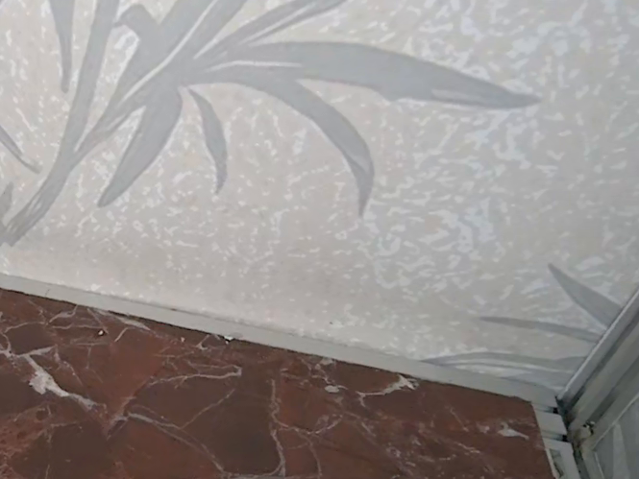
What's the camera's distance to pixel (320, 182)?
61.1 cm
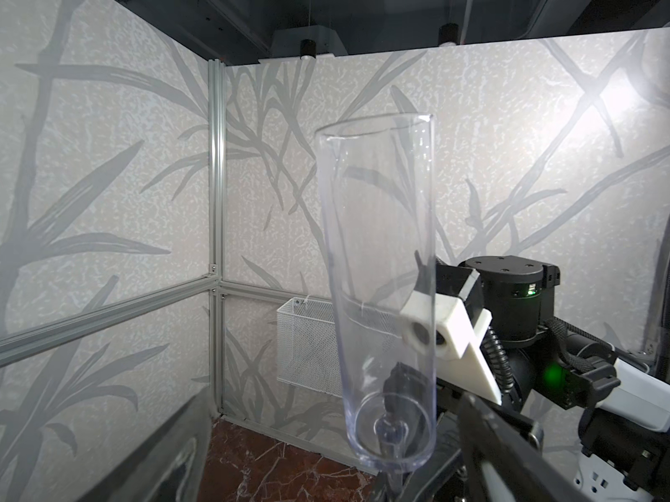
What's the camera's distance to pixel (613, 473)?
35.1 cm
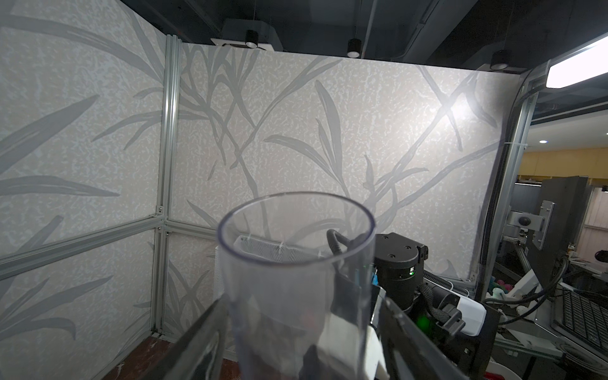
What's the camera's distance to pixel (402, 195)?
64.8 cm
